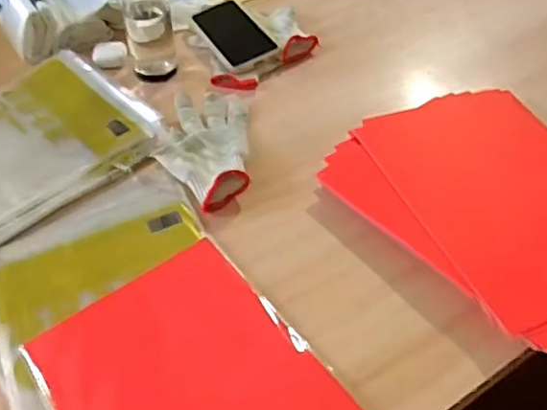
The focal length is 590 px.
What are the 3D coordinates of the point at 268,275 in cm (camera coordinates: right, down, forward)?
(-0.6, 7.3, 61.0)

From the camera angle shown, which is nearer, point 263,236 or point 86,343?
point 86,343

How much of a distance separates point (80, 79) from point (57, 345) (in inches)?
15.07

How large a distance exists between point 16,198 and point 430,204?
49.4 cm

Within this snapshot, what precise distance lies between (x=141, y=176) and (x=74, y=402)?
10.07 inches

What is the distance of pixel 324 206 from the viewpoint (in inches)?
25.90

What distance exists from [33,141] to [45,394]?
0.333 m

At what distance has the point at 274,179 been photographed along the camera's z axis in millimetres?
686

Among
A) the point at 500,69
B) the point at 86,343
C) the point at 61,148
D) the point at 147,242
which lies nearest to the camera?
the point at 86,343

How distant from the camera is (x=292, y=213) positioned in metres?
0.660

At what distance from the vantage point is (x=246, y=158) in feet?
2.295

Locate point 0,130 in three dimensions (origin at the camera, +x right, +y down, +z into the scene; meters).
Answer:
(-0.348, -0.095, 0.725)

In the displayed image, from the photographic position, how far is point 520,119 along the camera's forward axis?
720 millimetres

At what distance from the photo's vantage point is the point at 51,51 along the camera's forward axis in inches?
33.29

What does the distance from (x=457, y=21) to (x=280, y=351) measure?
0.640 m

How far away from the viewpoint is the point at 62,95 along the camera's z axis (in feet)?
2.492

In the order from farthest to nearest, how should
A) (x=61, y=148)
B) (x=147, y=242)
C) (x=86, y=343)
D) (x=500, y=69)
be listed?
(x=500, y=69) → (x=61, y=148) → (x=147, y=242) → (x=86, y=343)

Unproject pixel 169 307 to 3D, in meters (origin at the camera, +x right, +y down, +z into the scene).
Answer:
(-0.104, 0.101, 0.582)

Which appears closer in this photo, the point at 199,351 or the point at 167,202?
the point at 199,351

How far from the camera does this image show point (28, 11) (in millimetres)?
811

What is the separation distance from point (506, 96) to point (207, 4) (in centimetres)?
47.1

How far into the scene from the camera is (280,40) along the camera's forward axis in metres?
0.839

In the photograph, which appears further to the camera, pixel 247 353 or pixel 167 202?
pixel 167 202
